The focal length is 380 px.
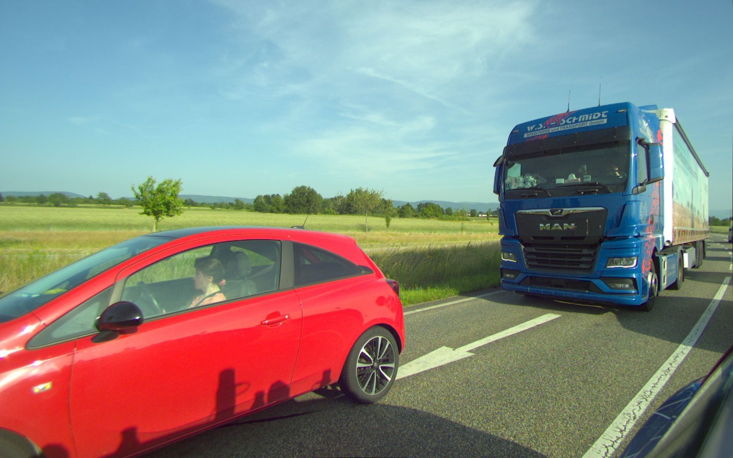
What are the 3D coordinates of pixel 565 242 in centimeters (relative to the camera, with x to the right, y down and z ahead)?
(378, 32, 703)

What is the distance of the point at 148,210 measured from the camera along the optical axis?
23.5 metres

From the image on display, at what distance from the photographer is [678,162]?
8.48 m

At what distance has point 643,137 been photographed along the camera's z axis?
20.8ft

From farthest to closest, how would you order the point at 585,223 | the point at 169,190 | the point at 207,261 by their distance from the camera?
the point at 169,190 → the point at 585,223 → the point at 207,261

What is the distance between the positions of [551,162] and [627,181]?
2261 millimetres

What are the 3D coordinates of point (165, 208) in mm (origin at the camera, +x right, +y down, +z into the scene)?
(-12986, -1057, 25140)

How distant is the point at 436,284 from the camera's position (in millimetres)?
9650

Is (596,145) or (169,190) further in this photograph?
(169,190)

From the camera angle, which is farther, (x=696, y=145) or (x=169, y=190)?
(x=169, y=190)

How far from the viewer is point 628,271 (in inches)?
245

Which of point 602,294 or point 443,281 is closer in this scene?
point 602,294

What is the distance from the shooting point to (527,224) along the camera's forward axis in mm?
7348

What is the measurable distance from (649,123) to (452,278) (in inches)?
234

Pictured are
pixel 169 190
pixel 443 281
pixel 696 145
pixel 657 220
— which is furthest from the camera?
pixel 169 190

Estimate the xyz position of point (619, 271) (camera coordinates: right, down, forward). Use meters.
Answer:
(4.29, 0.74, 6.30)

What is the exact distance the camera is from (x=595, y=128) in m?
6.70

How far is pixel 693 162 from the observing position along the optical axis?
11.4 metres

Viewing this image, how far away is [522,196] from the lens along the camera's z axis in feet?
24.3

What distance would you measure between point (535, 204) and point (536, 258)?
38.6 inches

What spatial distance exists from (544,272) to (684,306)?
2.71 m

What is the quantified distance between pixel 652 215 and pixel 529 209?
6.62ft

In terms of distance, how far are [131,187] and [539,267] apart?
82.9 feet
